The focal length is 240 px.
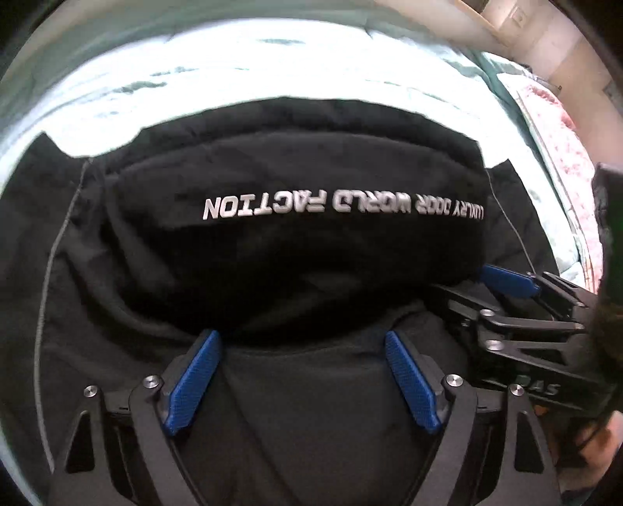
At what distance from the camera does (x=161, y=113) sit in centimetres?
16.0

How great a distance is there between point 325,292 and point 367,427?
0.211 ft

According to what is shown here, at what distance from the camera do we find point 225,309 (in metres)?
0.104

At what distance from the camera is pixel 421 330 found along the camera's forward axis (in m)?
0.120

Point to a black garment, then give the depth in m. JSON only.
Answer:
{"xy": [292, 273], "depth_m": 0.102}

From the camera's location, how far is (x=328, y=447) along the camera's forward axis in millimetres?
79

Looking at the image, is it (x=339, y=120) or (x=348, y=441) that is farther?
(x=339, y=120)

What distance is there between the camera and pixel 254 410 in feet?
0.295

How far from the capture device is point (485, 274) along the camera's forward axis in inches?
5.97

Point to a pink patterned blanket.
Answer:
[545, 129]

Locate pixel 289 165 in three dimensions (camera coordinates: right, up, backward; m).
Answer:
(-0.007, 0.041, -0.091)

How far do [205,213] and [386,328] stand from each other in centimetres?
10.5

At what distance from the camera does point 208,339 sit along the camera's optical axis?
9.9 centimetres

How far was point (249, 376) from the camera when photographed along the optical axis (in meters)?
0.102

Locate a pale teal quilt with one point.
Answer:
(273,51)

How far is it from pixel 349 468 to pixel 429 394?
0.047m

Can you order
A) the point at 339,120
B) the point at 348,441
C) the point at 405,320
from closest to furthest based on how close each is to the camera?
1. the point at 348,441
2. the point at 339,120
3. the point at 405,320

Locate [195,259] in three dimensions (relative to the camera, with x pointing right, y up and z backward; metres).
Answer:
(-0.047, 0.002, -0.093)

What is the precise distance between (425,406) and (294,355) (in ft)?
0.219
